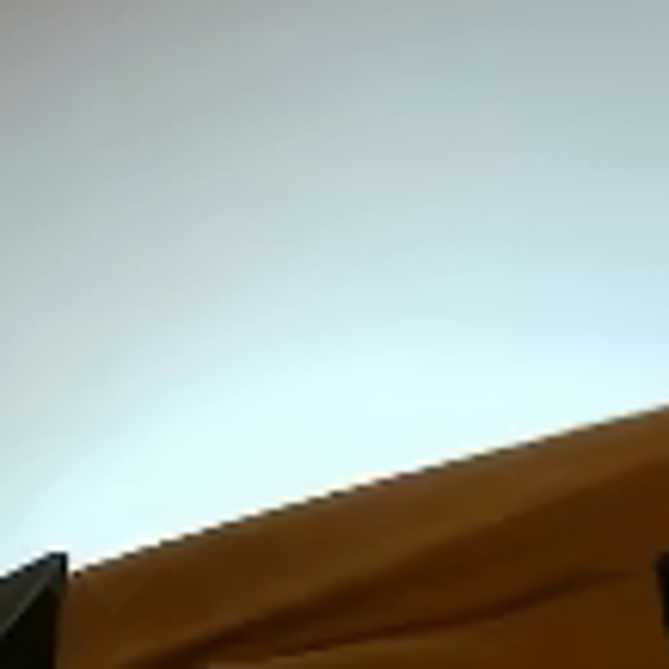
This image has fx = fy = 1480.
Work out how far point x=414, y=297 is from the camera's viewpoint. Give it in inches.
19.3
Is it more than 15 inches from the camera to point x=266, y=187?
Yes.
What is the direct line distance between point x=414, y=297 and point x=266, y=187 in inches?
2.8
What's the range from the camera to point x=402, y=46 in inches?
20.8
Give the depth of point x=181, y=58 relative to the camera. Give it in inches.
21.6
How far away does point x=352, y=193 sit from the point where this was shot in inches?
20.1
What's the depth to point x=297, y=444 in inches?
18.9
